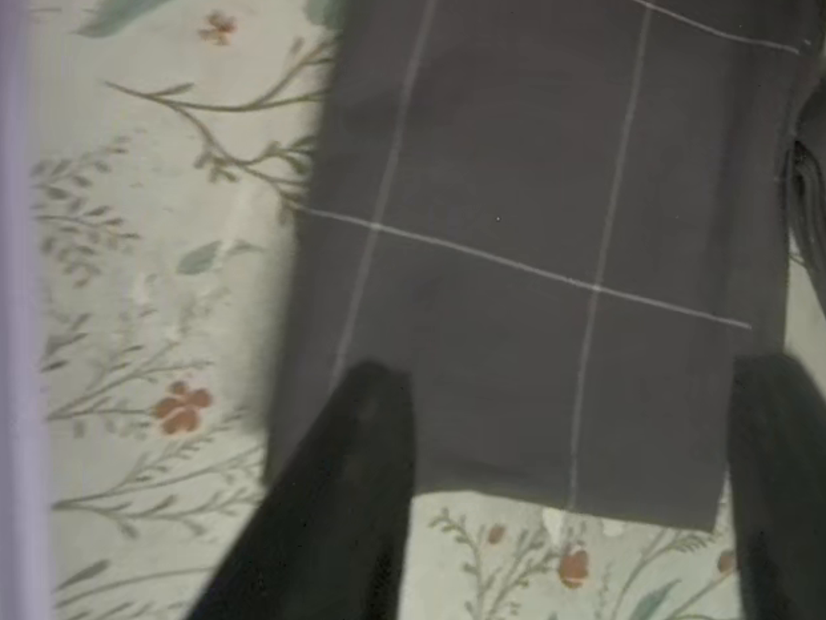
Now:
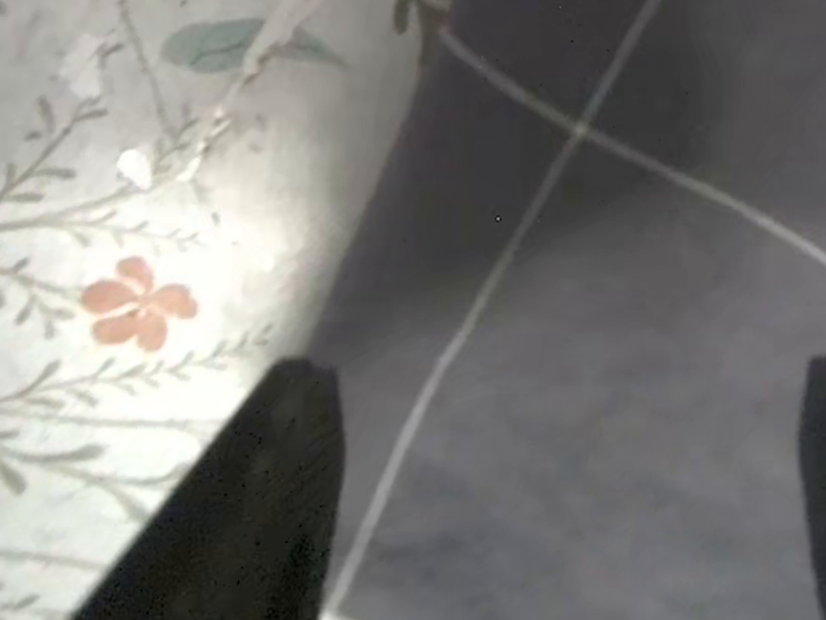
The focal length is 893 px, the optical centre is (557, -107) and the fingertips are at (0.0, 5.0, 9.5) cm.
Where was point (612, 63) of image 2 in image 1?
[381, 195]
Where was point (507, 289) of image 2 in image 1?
[359, 316]
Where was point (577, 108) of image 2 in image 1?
[372, 217]
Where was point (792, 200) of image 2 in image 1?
[471, 236]
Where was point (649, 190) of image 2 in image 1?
[409, 249]
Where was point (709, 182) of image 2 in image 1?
[435, 237]
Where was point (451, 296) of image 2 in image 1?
[335, 328]
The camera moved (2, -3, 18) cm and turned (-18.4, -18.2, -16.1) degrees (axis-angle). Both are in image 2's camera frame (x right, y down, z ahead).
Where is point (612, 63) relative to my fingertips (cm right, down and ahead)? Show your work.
Match in image 1: (381, 195)
Lens distortion: small, but non-square pixels can throw off triangulation
Estimated depth ≈ 11.8 cm
Right of the camera = (x − centre x) × depth ÷ focal length = (612 − 557) × 11.8 ÷ 893 = 0.7 cm
Down from the camera = (y − centre y) × depth ÷ focal length = (63 − (-107)) × 11.8 ÷ 893 = 2.2 cm
Offset = (right, down, depth) − fingertips = (0.7, 2.2, 11.8) − (0.0, 5.0, 9.5) = (0.7, -2.8, 2.3) cm
Between the fingers? no
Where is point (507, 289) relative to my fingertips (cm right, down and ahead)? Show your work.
Match in image 1: (359, 316)
Lens distortion: small, but non-square pixels can throw off triangulation
Estimated depth ≈ 12.0 cm
Right of the camera ≈ -0.7 cm
Down from the camera ≈ 5.0 cm
Offset = (right, down, depth) − fingertips = (-0.7, 5.0, 12.0) − (0.0, 5.0, 9.5) = (-0.7, 0.0, 2.5) cm
Between the fingers? no
